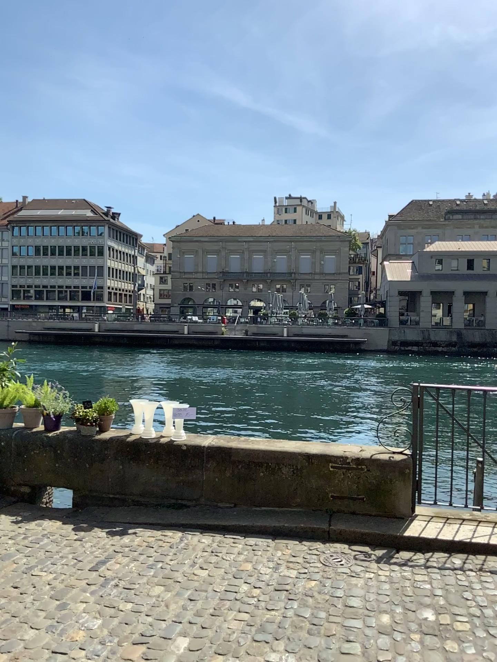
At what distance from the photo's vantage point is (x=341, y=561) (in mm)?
3594

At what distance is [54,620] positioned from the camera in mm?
2797

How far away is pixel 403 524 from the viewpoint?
4.23 metres

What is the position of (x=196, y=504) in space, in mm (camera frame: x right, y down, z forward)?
(-446, 1479, 4652)

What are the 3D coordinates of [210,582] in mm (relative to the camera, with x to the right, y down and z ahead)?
(-238, 1513, 3297)

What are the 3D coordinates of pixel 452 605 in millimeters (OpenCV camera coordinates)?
(1113, 1511, 3016)

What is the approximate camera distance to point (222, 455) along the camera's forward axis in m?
4.65

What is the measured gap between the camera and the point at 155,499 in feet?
15.5

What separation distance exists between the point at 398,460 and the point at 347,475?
43cm

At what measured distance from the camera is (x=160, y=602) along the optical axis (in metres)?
3.04

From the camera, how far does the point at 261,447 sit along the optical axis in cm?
461

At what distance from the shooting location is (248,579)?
3.32 m

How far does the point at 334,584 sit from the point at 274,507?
129 centimetres

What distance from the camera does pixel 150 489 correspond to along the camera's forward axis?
4.74 meters
